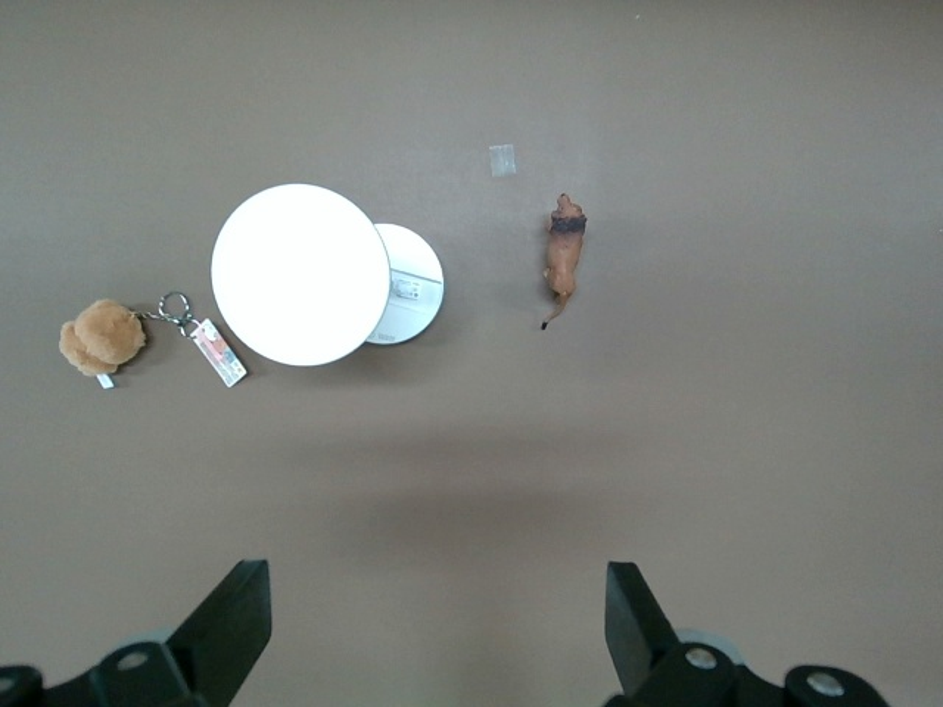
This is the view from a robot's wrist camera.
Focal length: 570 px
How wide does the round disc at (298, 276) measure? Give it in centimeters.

Close to 12 centimeters.

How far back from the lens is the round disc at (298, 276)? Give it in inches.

15 inches, roughly.

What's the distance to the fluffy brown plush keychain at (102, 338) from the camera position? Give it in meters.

About 0.56 meters.

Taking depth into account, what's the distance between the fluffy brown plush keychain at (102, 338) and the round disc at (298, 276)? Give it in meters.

About 0.32 meters apart.

